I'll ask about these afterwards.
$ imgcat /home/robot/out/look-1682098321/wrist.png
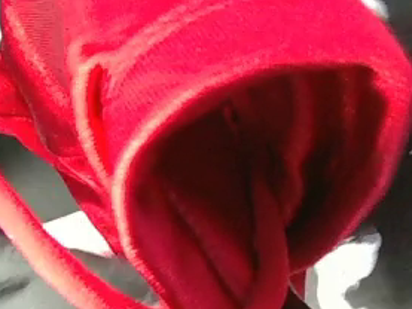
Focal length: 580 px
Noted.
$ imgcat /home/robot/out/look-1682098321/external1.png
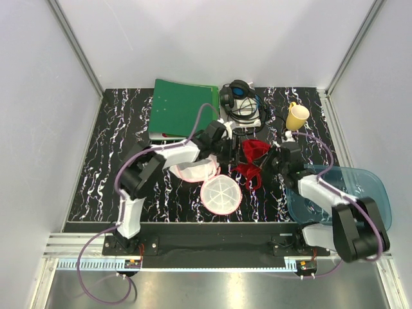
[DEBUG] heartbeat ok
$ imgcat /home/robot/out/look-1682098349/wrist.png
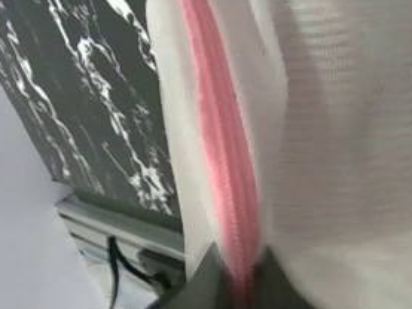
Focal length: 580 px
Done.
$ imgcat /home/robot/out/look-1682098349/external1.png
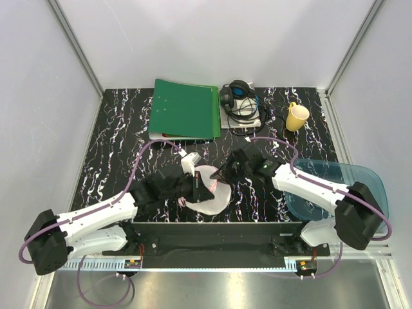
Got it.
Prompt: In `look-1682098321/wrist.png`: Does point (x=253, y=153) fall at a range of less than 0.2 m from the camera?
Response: Yes

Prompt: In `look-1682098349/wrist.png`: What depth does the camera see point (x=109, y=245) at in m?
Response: Around 0.65 m

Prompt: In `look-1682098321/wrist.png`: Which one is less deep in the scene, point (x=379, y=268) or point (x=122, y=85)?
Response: Point (x=122, y=85)

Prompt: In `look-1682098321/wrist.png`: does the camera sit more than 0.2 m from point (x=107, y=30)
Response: No

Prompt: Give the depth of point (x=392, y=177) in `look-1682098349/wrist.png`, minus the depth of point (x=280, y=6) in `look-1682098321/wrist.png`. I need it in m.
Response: 0.07 m

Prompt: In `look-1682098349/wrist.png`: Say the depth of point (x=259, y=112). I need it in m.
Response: Around 0.13 m

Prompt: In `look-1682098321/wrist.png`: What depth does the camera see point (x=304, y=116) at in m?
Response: Around 0.09 m

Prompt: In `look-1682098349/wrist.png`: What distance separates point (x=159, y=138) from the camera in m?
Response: Around 0.44 m

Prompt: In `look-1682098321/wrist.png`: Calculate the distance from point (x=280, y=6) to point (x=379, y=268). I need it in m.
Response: Around 0.16 m

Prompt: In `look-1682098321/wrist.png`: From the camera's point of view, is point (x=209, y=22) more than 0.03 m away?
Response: Yes

